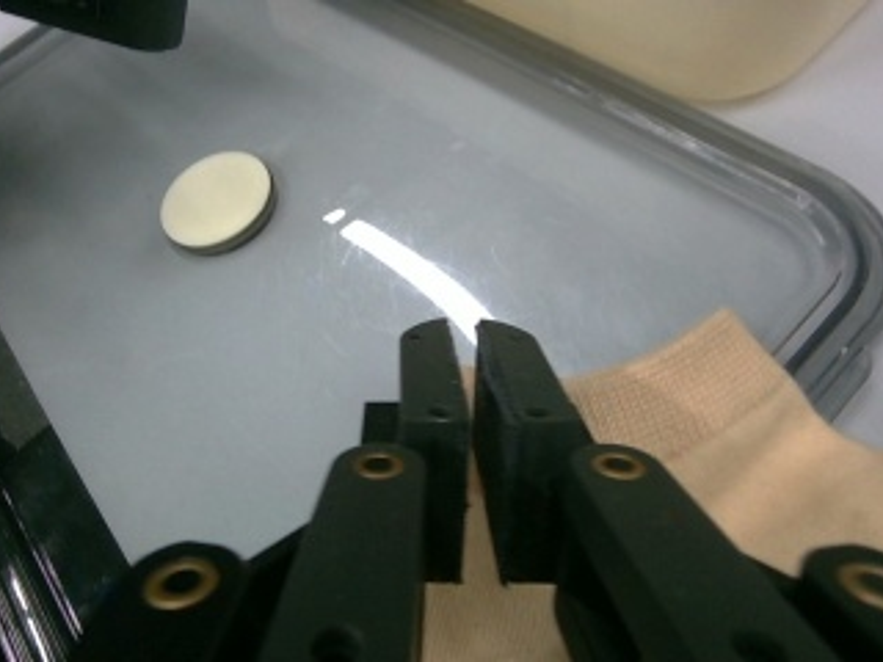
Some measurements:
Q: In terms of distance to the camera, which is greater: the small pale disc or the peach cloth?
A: The small pale disc lies farther out.
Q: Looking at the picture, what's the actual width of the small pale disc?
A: Maybe 3.4 cm.
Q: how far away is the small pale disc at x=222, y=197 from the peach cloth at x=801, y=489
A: Around 15.8 cm.
